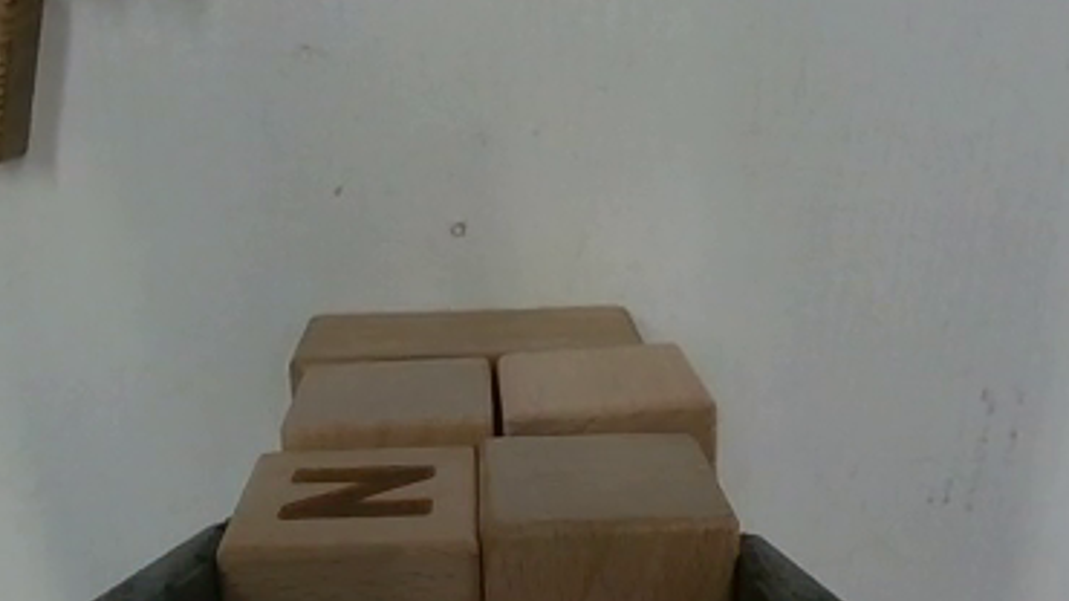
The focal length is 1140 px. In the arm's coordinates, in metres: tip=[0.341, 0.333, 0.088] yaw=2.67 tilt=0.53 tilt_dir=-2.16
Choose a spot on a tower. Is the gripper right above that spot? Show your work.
Tower: pixel (504, 391)
Going straight down, the gripper lands at: (485, 553)
Offset right in the picture ≈ 0.003 m
Offset up in the picture ≈ 0.013 m
Picture right, in the arm's axes = (cos(yaw), sin(yaw)) = (cos(2.67), sin(2.67)) = (-0.891, 0.454)
Picture up, in the arm's axes = (-sin(yaw), cos(yaw)) = (-0.454, -0.891)
Move = offset right * picture right + offset up * picture up = 0.003 * (-0.891, 0.454) + 0.013 * (-0.454, -0.891) = (-0.009, -0.010) m
New position = tip + move = (0.341, 0.333) + (-0.009, -0.010) = (0.332, 0.323) m
Distance to move = sqrt((-0.009)^2 + (-0.010)^2) = 0.013 m
Lined up (within 0.02 m)? 0.013 < 0.02, so yes
